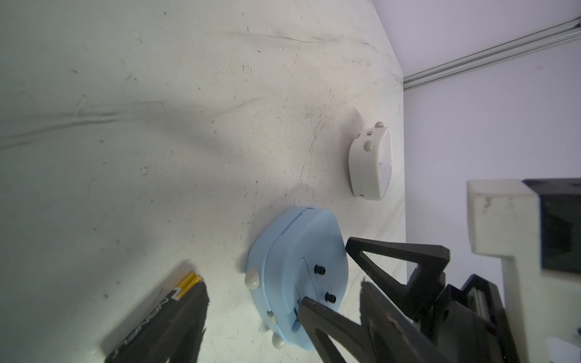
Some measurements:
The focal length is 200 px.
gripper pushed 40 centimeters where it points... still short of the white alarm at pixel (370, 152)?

No

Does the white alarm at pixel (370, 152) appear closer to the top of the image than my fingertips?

Yes

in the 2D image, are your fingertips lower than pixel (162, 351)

No

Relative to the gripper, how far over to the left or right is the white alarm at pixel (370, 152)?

11.1 centimeters to the right

